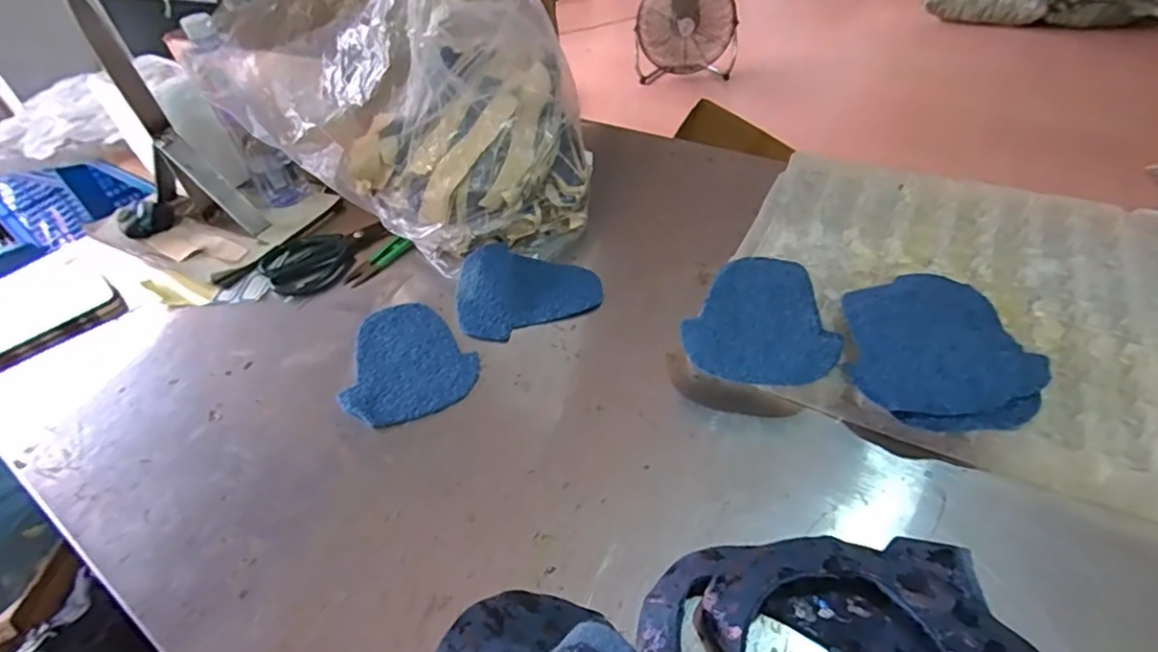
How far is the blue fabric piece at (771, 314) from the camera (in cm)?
52.4
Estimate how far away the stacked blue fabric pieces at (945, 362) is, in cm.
48.6
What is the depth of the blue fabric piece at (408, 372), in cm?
56.8
